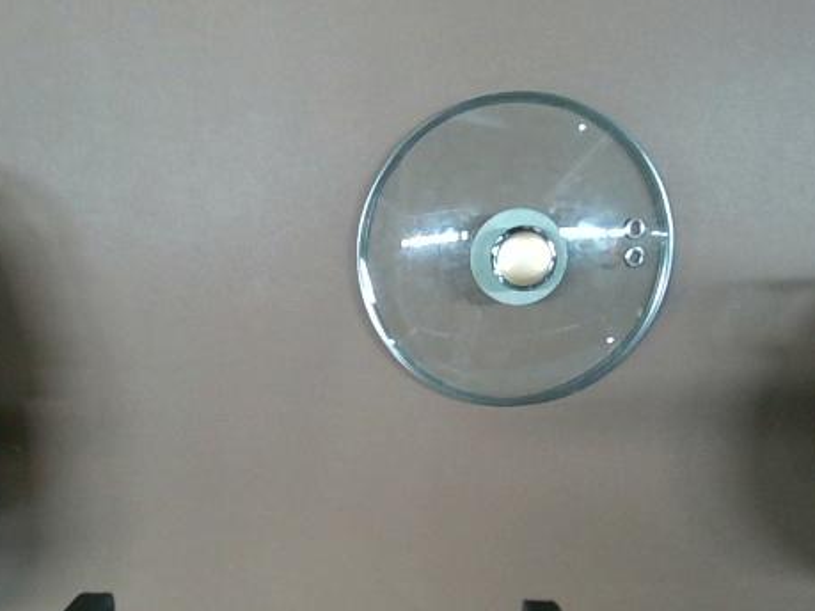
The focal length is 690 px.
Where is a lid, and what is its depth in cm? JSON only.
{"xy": [517, 235], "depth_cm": 48.3}
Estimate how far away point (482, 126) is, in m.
0.52
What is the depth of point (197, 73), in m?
0.52
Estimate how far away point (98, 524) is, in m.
0.61
